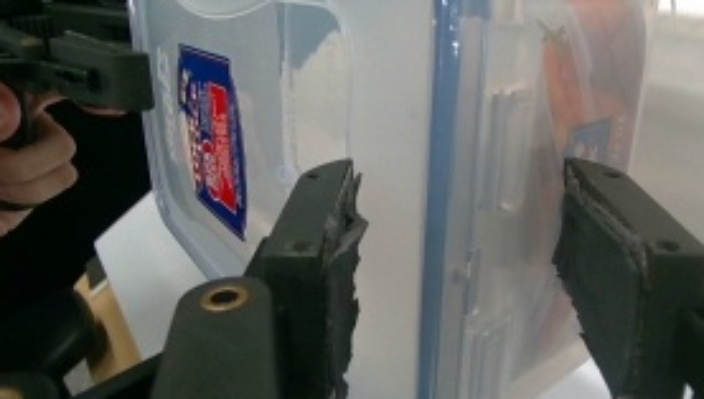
Are the camera and the point at column 273, row 39 more than 30 centimetres apart? Yes or no? Answer: no
I want to know how far the point at column 130, row 288 is from the point at column 656, row 163. Answer in centimeters. No need to be exact. Answer: about 41 centimetres
Estimate the distance between the camera and the point at column 130, row 288. Answer in centimeters. No need to be exact. Answer: about 48 centimetres
Give me the depth of the point at column 16, row 209. Answer in centimeters. No need to be exact. Answer: about 31 centimetres
